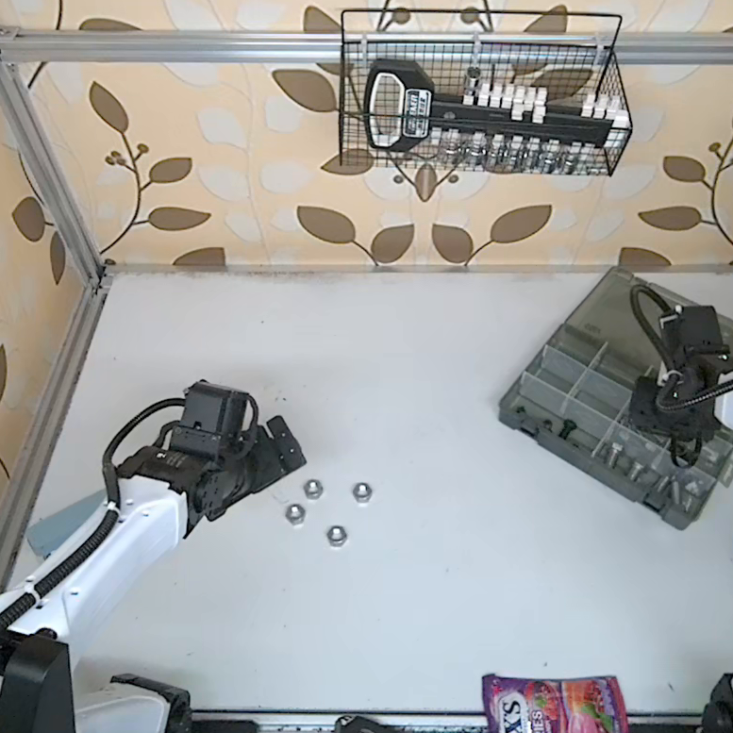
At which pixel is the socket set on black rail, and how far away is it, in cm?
(484, 126), 86.4 cm
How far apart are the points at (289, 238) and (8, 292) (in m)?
0.446
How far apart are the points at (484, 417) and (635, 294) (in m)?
0.306
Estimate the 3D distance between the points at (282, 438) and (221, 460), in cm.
10.7
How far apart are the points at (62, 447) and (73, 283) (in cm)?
33.0
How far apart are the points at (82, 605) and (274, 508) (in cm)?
47.8
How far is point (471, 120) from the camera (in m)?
0.833
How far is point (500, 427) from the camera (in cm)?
101.7
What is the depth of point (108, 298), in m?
1.201
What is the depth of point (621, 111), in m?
0.835
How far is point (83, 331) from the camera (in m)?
1.198
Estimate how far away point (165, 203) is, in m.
1.155
